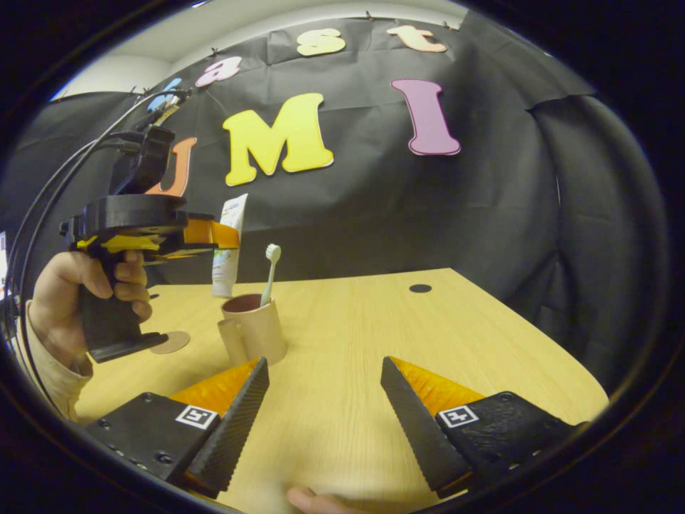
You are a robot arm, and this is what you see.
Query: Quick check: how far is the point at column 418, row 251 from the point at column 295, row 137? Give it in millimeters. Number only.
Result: 515
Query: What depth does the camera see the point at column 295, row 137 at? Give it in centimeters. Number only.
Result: 57.2
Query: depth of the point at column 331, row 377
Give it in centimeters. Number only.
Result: 24.5
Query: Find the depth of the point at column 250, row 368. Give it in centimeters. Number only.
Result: 11.8
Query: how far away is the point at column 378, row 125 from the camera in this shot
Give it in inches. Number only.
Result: 20.9
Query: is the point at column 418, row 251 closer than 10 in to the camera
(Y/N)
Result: N
